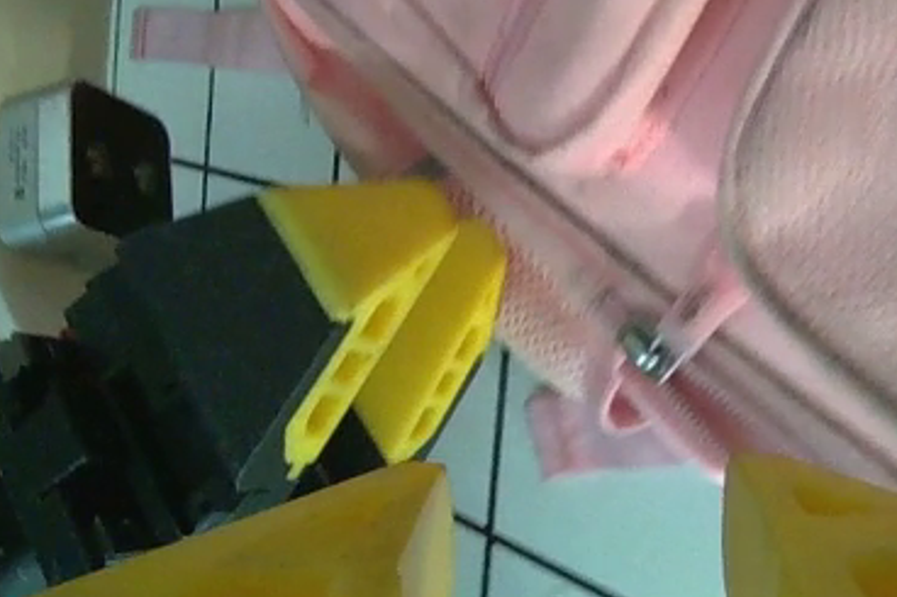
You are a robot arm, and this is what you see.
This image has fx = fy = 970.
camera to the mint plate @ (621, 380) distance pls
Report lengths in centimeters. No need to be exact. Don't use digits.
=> can't see any mint plate
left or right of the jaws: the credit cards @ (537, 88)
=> no credit cards in this image
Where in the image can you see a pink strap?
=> (186, 32)
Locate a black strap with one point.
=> not in the image
